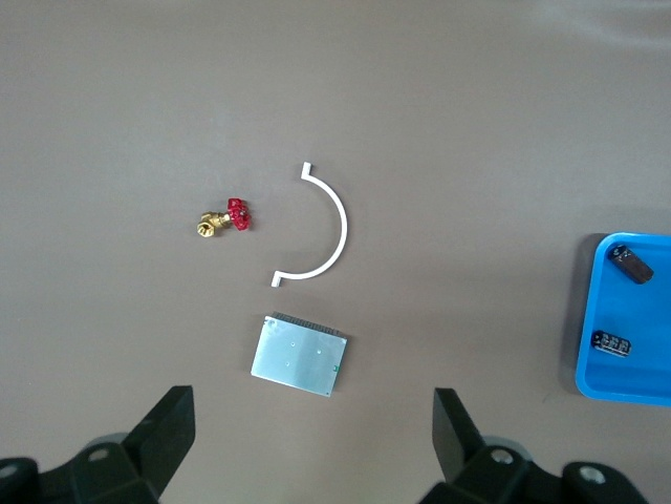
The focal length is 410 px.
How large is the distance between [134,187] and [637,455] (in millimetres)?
932

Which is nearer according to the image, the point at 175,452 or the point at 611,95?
the point at 175,452

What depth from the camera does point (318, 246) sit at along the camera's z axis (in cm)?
64.6

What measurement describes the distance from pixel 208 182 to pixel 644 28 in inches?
27.42

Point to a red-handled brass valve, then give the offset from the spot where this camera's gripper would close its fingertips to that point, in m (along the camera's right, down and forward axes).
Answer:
(224, 217), offset (-0.164, -0.121, 0.456)

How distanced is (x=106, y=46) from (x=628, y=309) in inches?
35.98

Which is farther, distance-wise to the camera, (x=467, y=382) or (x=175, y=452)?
(x=467, y=382)

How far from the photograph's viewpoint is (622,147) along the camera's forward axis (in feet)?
2.032

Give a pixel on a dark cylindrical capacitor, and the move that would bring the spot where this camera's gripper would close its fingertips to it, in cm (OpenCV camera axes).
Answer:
(632, 264), offset (45.4, -5.1, 44.4)

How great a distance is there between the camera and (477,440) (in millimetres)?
115

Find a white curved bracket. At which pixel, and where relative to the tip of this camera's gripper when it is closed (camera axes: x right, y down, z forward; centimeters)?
(344, 226), offset (1.9, -10.9, 46.4)

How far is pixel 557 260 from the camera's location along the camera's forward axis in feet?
2.100

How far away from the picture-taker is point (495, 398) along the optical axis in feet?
2.184

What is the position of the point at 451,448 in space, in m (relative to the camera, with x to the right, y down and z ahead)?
(0.035, 0.060, 0.126)

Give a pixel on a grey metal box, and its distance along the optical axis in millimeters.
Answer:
(300, 355), 630 millimeters

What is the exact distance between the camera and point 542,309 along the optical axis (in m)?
0.649

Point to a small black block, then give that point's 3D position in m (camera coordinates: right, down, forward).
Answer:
[609, 342], at (0.414, 0.132, 0.616)

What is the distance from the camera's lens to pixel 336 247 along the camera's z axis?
2.120 ft

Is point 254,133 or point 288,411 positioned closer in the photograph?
point 254,133

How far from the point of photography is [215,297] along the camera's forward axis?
25.95 inches

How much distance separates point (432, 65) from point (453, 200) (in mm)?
206

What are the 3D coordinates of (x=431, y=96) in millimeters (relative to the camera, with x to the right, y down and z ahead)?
(141, -245, 618)
